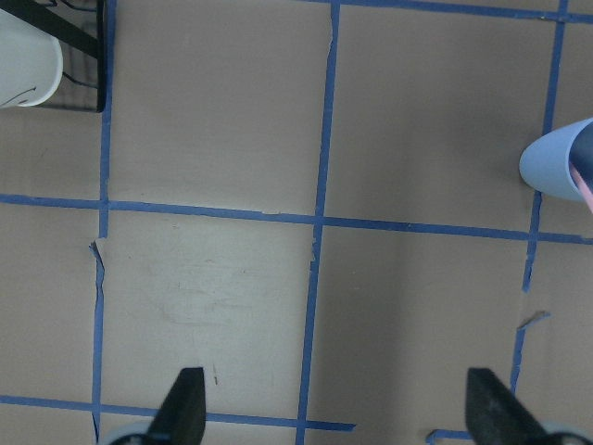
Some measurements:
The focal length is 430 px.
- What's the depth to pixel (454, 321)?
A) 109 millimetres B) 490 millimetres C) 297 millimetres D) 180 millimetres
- B)
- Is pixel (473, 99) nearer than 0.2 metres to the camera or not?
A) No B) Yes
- A)
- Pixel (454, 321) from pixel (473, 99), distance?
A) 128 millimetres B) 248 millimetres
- B)
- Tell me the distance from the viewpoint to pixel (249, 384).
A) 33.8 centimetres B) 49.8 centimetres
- B)
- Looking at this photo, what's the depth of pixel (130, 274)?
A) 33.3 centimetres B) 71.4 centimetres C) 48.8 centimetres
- C)
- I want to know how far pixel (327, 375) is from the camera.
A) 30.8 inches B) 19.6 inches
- B)
